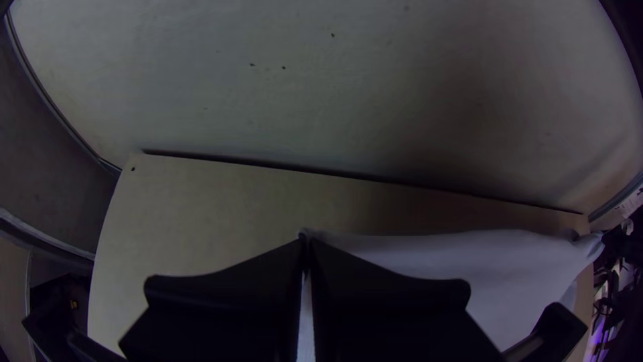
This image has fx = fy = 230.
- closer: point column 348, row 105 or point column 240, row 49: point column 240, row 49
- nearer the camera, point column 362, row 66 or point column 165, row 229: point column 362, row 66
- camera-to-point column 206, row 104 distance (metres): 0.220
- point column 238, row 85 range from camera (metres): 0.199
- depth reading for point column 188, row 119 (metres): 0.243
